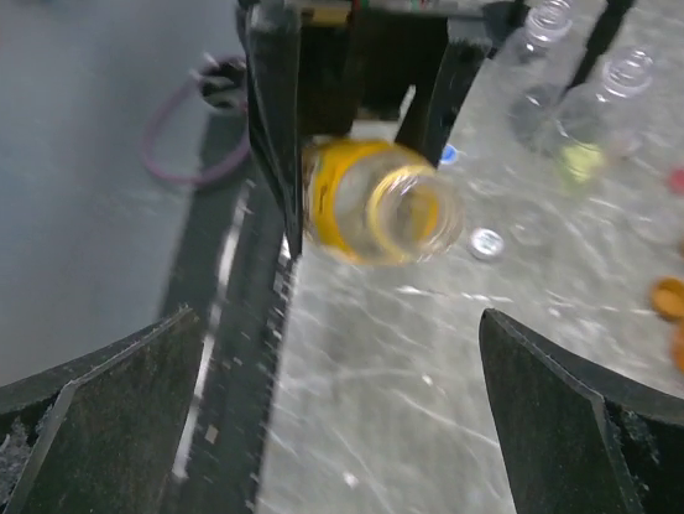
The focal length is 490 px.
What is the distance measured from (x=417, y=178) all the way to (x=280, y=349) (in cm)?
31.6

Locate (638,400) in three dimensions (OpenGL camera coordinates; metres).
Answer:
(0.049, -0.024, -0.078)

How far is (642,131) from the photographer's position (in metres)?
0.562

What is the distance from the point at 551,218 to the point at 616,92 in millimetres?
191

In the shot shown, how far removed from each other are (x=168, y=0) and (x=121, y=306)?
45.2 centimetres

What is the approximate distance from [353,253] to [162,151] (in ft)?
1.399

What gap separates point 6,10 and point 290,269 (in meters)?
0.558

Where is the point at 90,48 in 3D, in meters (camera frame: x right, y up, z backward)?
(-0.322, 0.267, -0.631)

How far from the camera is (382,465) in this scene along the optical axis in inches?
15.66

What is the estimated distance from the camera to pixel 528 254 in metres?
0.488

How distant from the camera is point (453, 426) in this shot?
16.17 inches

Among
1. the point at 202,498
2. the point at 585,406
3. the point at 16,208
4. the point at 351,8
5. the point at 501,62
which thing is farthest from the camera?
the point at 501,62

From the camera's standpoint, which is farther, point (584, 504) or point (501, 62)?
point (501, 62)

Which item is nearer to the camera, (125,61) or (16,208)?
(16,208)

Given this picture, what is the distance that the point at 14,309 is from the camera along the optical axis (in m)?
0.466

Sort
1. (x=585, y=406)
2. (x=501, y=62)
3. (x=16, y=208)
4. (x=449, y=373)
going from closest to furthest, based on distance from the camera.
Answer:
(x=585, y=406) < (x=449, y=373) < (x=16, y=208) < (x=501, y=62)

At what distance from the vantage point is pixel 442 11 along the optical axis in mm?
210

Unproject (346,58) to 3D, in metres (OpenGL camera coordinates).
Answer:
(0.002, 0.091, -0.224)

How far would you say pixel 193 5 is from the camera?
2.195 feet

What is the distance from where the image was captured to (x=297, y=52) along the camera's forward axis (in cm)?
20.1

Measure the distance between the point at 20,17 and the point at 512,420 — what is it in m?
0.802

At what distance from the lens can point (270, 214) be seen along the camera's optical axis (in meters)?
0.511
